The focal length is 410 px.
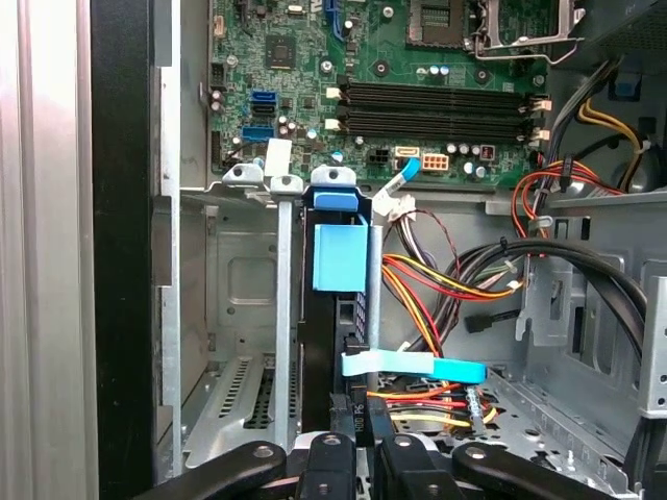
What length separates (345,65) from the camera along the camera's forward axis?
29.3 centimetres

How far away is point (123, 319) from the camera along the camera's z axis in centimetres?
14.0

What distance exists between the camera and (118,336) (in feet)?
0.462

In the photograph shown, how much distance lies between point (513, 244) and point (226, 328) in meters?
0.214

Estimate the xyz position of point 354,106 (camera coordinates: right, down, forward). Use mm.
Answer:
(15, -105, 291)

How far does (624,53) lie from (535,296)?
7.20 inches

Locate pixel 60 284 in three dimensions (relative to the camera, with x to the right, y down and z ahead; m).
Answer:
(-0.206, 0.022, 0.308)

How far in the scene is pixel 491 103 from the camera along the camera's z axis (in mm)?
298

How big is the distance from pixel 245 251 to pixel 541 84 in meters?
0.254

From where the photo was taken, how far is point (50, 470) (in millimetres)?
319

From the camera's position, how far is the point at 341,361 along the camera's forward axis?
0.169 meters

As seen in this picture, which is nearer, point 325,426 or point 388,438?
point 388,438

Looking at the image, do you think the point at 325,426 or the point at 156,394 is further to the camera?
the point at 325,426

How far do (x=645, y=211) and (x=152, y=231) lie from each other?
238mm

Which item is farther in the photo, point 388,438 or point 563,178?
point 563,178

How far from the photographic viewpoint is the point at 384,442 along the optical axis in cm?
11.6

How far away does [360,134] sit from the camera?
29.3 centimetres
